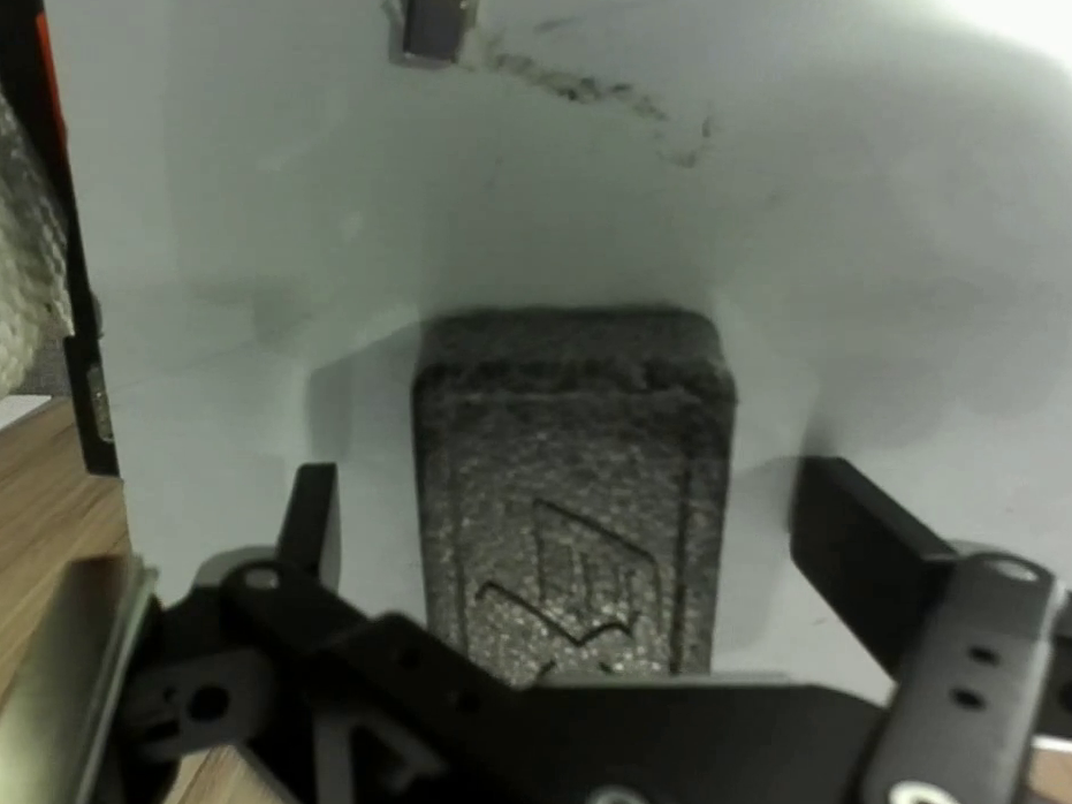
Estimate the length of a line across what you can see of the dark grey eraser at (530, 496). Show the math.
Real span ≈ 5.0 cm
Edges: (418, 501), (727, 488)
Span in pixels = sqrt((727 - 418)^2 + (501 - 488)^2) = 309 px
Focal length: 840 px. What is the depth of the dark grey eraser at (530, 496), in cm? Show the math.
Distance from the camera = focal length * real span / span in pixels = 840 * 5.0 / 309 = 13.6 cm
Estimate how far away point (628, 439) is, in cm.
13.1
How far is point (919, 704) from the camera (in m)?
0.084
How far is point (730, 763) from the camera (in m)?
0.085
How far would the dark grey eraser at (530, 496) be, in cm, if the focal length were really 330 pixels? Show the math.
Distance from the camera = focal length * real span / span in pixels = 330 * 5.0 / 309 = 5.3 cm
